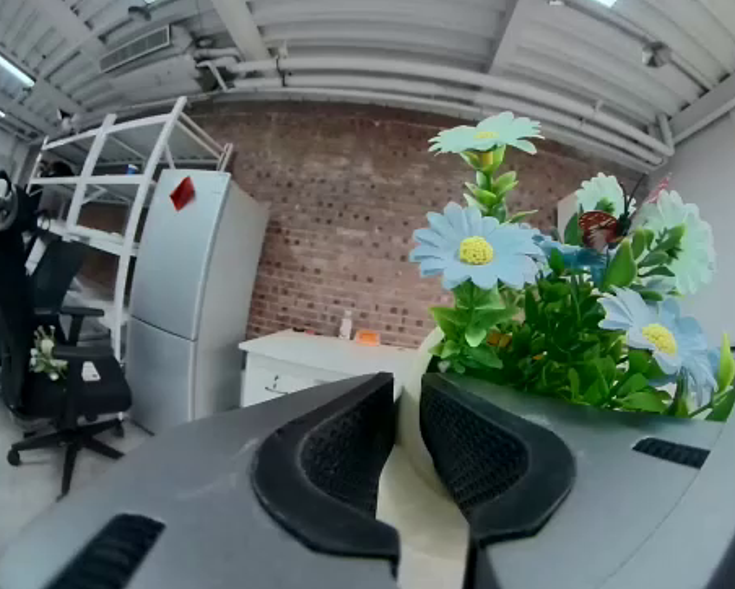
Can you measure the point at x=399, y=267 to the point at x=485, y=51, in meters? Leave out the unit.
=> 1.74
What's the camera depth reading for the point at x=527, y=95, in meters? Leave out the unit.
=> 1.08
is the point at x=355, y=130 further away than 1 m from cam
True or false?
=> true
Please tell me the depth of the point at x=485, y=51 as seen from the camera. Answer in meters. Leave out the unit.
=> 1.12
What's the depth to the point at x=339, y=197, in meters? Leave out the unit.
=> 1.62
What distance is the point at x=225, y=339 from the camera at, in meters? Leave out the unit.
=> 1.40
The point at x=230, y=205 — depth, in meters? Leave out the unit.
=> 1.17
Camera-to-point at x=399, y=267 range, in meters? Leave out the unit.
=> 1.60
